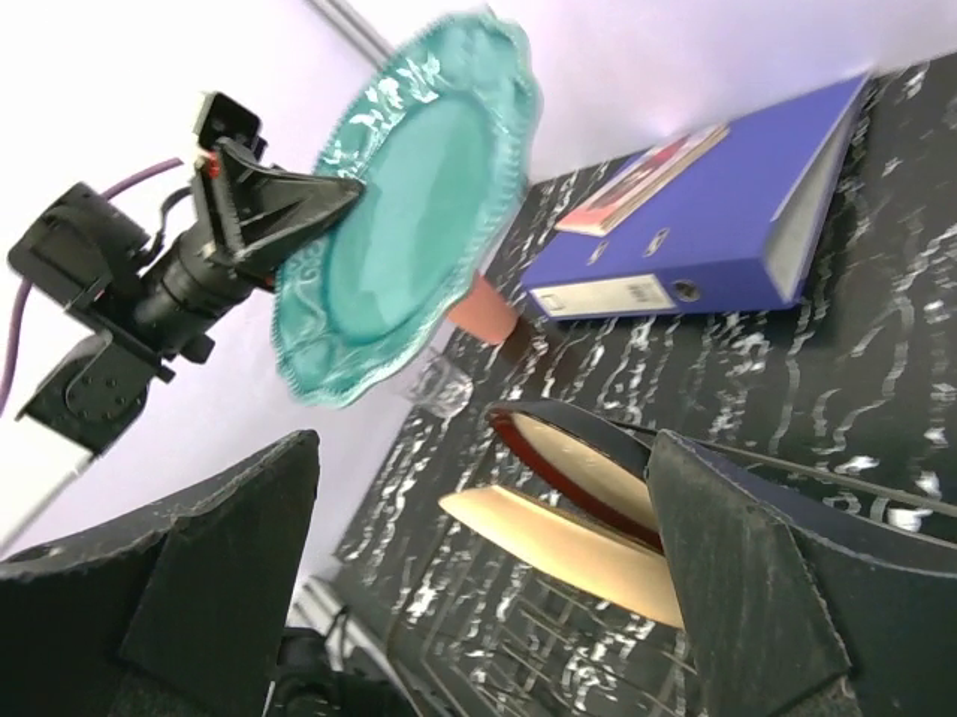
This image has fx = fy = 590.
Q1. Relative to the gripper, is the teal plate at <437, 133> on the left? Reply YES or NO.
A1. YES

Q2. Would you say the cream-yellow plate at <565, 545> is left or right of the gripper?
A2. Confirmed: right.

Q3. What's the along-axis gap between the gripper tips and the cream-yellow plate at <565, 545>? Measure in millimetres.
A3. The cream-yellow plate at <565, 545> is 54 mm ahead.

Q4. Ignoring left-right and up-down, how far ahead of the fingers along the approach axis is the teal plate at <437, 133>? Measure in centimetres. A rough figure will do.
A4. Approx. 20 cm.

